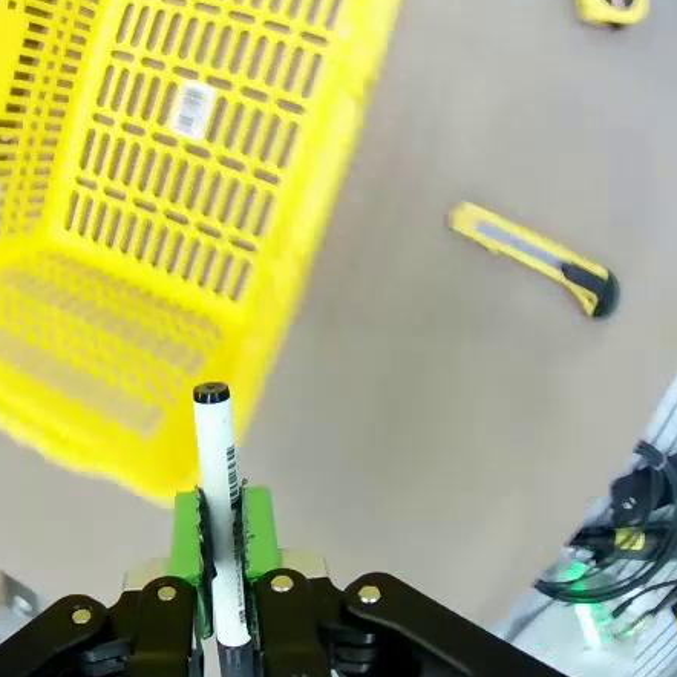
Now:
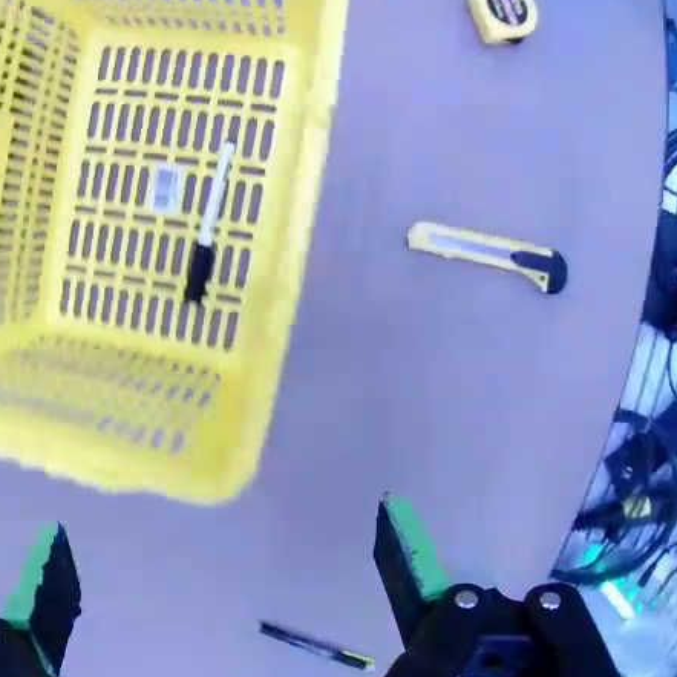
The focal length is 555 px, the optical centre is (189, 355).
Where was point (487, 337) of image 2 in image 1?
[516, 343]
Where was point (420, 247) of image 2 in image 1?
[462, 231]
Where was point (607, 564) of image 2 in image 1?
[587, 585]
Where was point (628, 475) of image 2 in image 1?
[630, 506]
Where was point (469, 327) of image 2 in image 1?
[499, 327]
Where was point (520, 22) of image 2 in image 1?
[625, 6]
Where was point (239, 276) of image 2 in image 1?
[258, 222]
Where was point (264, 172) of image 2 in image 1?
[303, 110]
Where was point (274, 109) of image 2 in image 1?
[325, 42]
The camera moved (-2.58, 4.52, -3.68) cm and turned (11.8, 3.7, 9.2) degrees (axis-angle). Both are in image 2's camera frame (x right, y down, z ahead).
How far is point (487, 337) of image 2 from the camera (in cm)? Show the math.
Match in image 1: (516, 343)
Lens distortion: too large to triangulate
Estimated depth: about 41.4 cm
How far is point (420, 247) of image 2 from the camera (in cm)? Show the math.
Match in image 1: (462, 231)
Lens distortion: too large to triangulate
Estimated depth: about 40.7 cm
